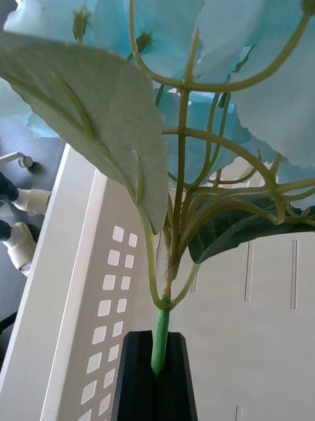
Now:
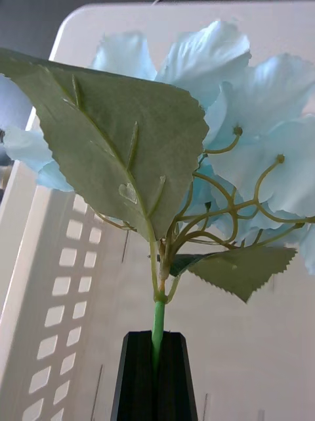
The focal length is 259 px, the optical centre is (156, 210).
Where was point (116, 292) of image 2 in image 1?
[149, 312]
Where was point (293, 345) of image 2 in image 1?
out of view
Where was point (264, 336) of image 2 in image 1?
[288, 352]
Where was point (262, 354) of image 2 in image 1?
[287, 369]
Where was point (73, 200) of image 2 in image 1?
[113, 232]
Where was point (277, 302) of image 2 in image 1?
[298, 320]
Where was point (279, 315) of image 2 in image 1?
[300, 332]
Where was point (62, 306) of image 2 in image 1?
[105, 326]
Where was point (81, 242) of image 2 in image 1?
[119, 268]
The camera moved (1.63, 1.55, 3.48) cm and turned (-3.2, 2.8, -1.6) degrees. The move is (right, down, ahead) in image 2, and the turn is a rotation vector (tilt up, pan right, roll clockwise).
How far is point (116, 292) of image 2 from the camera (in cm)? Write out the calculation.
Match in image 1: (149, 312)
Lens distortion: small
Without the rotation = (149, 312) rotated by (3.2, -2.8, 1.6) degrees = (134, 295)
Parallax in x = 134 - 116 = 18 px
Pixels from centre = 134 - 156 = -22 px
Depth = (focal length · move right - pixels from centre · move ahead) / parallax = (259 · 1.63 - (-22) · 3.48) / 18 = (422.17 - (-76.56)) / 18 = 498.73 / 18 = 27.7 cm
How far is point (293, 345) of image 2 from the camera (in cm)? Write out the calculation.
Match in image 1: out of view, so can't triangulate
Depth by eye ≈ 23.8 cm
